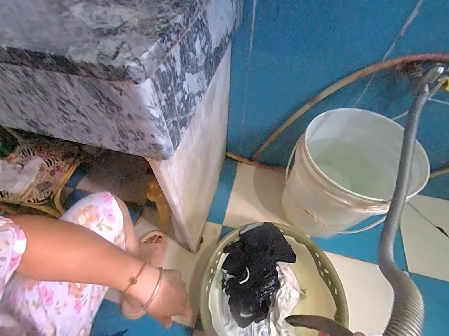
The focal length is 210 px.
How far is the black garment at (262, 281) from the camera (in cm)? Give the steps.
Endpoints: (277, 227), (232, 315)
True size ≈ 30.3 cm
Apparent size = sqrt((277 - 232)^2 + (315 - 227)^2) = 99 px
Depth = focal length * true size / apparent size = 210 * 30.3 / 99 = 64.3 cm
